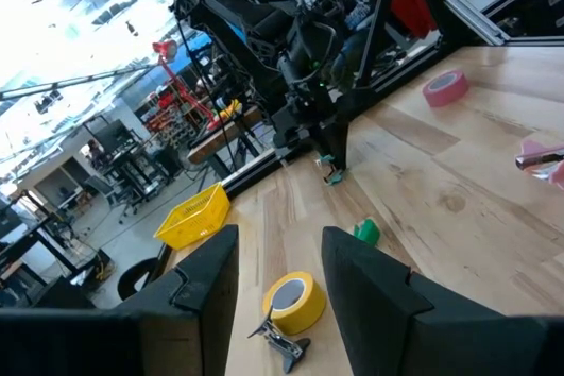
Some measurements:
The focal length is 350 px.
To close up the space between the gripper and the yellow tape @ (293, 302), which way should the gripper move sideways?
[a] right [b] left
[a] right
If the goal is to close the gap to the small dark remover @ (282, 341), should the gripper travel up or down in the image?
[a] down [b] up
[a] down
